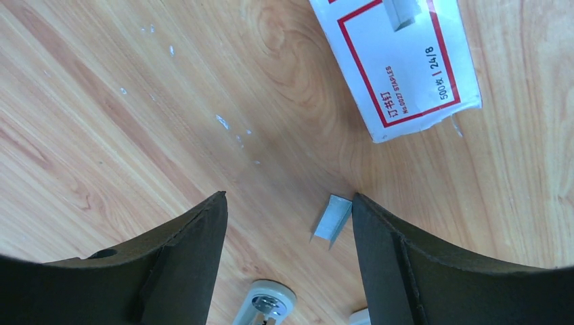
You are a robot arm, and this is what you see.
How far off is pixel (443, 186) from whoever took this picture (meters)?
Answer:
0.134 m
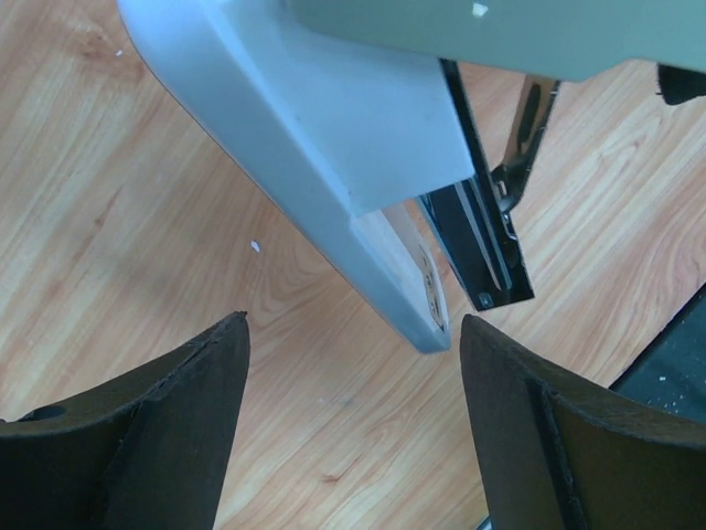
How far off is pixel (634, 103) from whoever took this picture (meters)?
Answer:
0.216 m
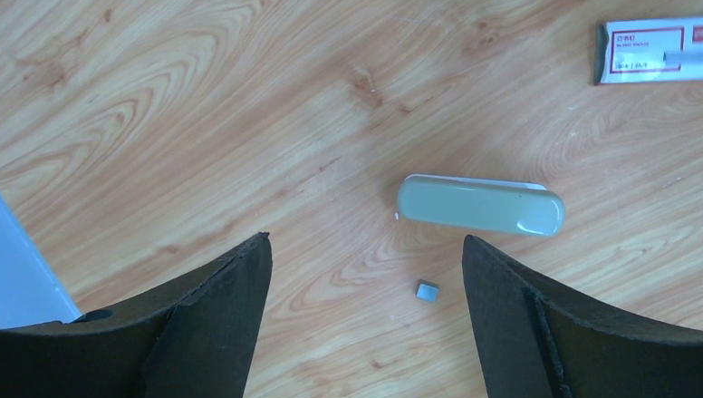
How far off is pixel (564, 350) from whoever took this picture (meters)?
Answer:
0.071 m
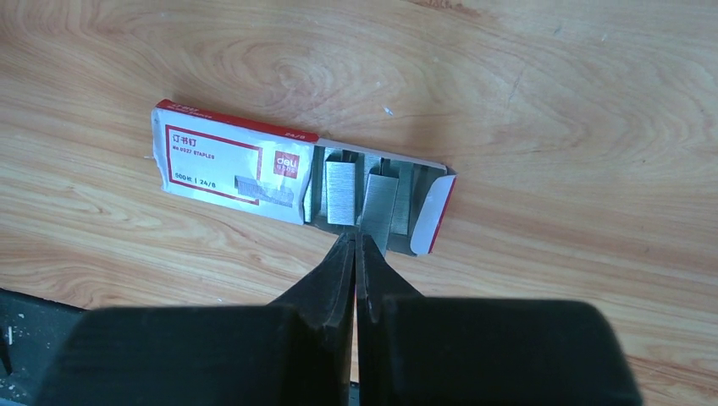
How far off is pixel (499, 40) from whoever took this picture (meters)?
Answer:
0.124 m
